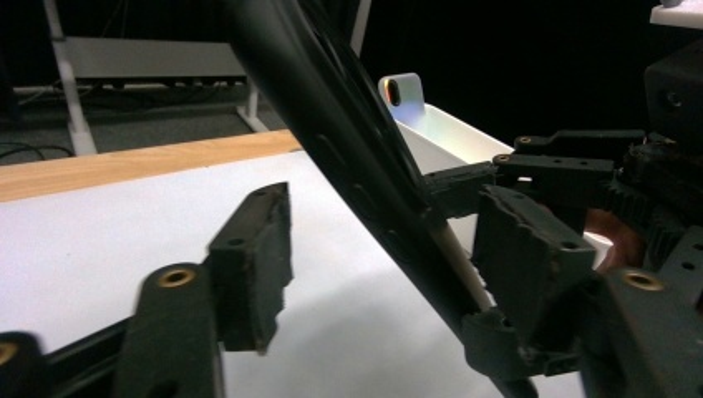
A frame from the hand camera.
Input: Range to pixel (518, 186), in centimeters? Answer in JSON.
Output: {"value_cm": 16.6}
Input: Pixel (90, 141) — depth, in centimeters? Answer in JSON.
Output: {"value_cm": 143.7}
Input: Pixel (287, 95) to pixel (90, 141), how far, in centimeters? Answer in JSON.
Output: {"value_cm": 172.5}
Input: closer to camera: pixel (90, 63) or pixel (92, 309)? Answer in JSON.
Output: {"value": "pixel (92, 309)"}
